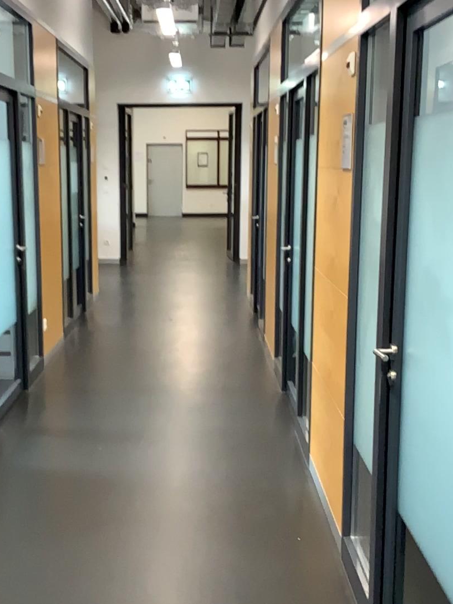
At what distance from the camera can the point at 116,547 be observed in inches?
143

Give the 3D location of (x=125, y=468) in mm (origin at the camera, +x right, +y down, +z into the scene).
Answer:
(-525, 862, 4552)

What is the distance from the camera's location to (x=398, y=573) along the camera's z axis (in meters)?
2.97

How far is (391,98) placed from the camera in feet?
10.4

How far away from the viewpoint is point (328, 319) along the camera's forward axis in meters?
3.98

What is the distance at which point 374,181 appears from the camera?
3.27 meters

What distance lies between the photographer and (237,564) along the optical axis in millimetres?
3525

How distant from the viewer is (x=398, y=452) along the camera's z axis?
111 inches

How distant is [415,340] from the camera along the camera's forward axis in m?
2.66

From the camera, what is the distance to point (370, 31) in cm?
327
